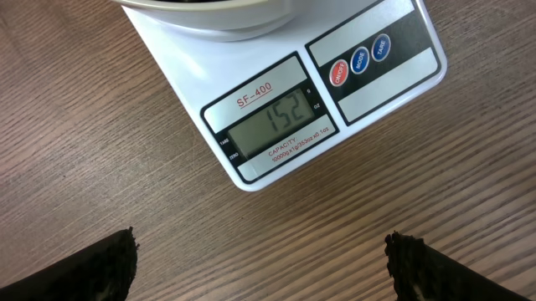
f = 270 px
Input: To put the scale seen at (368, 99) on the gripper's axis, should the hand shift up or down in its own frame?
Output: up
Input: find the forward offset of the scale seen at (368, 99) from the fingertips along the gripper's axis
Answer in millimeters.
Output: about 92 mm
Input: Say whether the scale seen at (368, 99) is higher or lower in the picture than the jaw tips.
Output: higher
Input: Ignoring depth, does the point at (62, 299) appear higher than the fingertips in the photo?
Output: no
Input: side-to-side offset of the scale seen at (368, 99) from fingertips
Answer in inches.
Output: 2.4 in right
